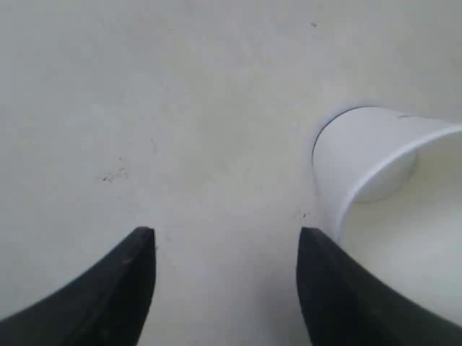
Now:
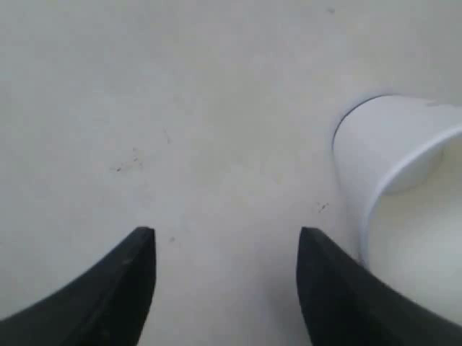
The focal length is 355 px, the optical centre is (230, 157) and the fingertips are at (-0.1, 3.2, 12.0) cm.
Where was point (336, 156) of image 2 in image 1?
[315, 165]
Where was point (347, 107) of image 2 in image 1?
[326, 117]
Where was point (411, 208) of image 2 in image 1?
[384, 217]
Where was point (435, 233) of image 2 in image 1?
[406, 242]
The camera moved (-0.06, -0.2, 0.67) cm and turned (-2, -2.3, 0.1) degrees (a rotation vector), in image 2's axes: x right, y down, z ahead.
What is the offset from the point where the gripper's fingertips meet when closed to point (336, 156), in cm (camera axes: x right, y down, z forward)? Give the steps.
Match in image 1: (315, 165)
Lens distortion: small
Corrected for the turn = (315, 165) rotated by (2, 2.3, -0.1) degrees = (330, 152)
Parallax in x = 330 − 336 = -6 px, too small to triangulate
Estimated depth ≈ 17.4 cm
Right of the camera = (x − centre x) × depth ÷ focal length = (336 − 230) × 17.4 ÷ 355 = 5.2 cm
Down from the camera = (y − centre y) × depth ÷ focal length = (156 − 157) × 17.4 ÷ 355 = 0.0 cm
Offset = (right, down, depth) − fingertips = (5.2, 0.0, 17.4) − (-0.1, 3.2, 12.0) = (5.3, -3.2, 5.4) cm
Between the fingers? no
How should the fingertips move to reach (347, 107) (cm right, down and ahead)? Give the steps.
Match in image 1: (326, 117)
Lens distortion: small
Corrected for the turn = (326, 117) rotated by (2, 2.3, -0.1) degrees = (342, 104)
Parallax in x = 342 − 347 = -5 px, too small to triangulate
Estimated depth ≈ 17.5 cm
Right of the camera = (x − centre x) × depth ÷ focal length = (347 − 230) × 17.5 ÷ 355 = 5.8 cm
Down from the camera = (y − centre y) × depth ÷ focal length = (107 − 157) × 17.5 ÷ 355 = -2.5 cm
Offset = (right, down, depth) − fingertips = (5.8, -2.5, 17.5) − (-0.1, 3.2, 12.0) = (5.9, -5.7, 5.5) cm
Between the fingers? no
